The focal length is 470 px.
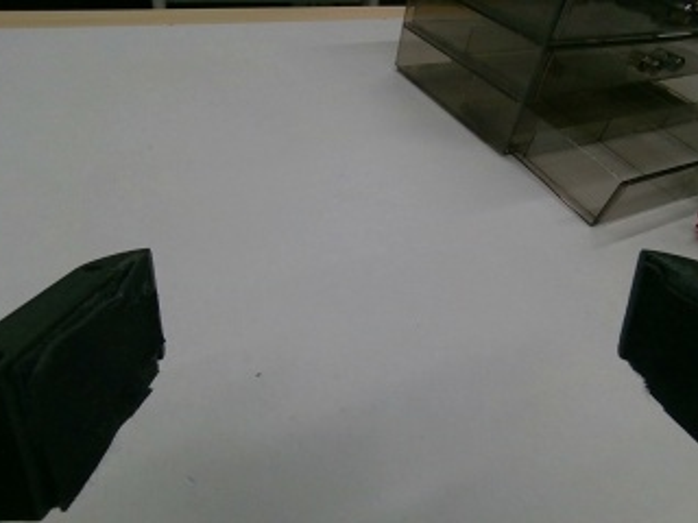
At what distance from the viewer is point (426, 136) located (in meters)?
0.31

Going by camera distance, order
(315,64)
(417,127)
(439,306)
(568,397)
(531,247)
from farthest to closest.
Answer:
(315,64), (417,127), (531,247), (439,306), (568,397)

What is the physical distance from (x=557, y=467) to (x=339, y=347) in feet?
0.28

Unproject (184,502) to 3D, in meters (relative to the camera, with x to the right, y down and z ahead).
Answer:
(-0.048, 0.070, 0.137)

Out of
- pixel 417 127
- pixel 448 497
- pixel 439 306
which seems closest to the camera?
pixel 448 497

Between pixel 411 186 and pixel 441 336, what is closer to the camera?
pixel 441 336

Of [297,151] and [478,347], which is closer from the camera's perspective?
[478,347]

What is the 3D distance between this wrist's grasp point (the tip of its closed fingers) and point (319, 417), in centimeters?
7.1

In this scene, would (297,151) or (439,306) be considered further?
(297,151)

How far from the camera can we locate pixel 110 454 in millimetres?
143

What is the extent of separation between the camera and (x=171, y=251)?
0.21 metres

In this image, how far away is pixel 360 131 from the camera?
0.30 meters

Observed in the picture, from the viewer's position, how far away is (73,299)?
6.9cm

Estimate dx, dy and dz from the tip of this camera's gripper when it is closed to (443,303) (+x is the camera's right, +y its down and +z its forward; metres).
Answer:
(0.029, 0.012, 0.093)

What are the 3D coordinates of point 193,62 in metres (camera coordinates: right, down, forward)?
(-0.112, -0.144, 0.341)

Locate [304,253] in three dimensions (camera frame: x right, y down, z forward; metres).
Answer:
(-0.020, -0.003, 0.217)

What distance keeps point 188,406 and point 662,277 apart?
14.0 centimetres

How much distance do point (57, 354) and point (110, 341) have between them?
0.44 inches

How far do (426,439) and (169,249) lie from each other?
13.2 cm

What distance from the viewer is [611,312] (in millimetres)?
215

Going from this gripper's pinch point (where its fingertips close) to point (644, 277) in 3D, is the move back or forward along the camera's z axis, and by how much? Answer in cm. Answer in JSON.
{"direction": "back", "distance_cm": 3.0}

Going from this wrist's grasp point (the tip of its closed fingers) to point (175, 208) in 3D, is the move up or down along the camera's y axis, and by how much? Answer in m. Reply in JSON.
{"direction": "up", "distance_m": 0.032}

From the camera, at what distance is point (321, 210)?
241mm

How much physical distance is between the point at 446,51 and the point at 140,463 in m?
0.30

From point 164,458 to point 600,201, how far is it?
0.24 metres

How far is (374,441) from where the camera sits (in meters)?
0.16

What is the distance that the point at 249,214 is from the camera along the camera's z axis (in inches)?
9.07
